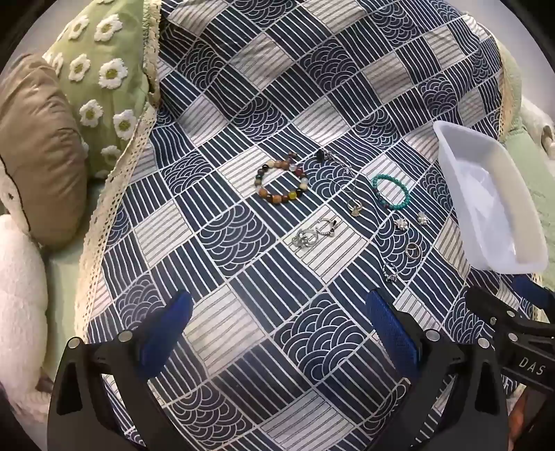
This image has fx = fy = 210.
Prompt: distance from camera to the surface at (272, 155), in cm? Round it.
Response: 31 cm

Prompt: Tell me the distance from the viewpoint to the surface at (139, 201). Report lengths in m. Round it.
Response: 0.28 m

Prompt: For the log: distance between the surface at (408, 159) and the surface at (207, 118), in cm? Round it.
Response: 35 cm

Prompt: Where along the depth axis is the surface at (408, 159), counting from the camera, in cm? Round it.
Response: 30 cm

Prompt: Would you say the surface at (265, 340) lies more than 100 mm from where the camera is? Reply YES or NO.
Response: YES

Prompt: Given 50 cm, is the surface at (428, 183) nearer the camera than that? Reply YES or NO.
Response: YES

